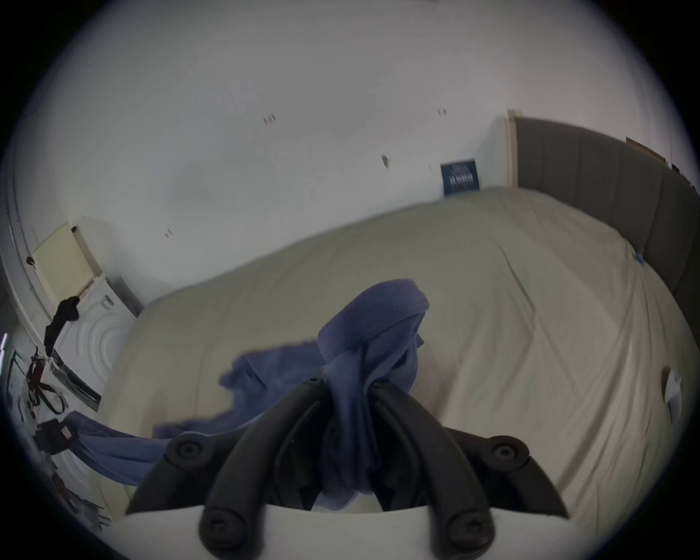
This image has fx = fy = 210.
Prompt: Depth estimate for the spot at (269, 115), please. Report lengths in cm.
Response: Estimated at 51.8 cm.

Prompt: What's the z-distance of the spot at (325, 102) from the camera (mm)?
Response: That's 520 mm.

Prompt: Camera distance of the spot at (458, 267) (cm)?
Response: Somewhere near 39.5 cm.

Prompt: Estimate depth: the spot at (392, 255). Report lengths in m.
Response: 0.494 m, roughly.

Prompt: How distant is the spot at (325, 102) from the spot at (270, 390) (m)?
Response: Looks like 0.802 m.

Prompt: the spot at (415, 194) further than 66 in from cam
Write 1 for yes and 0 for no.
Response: 0

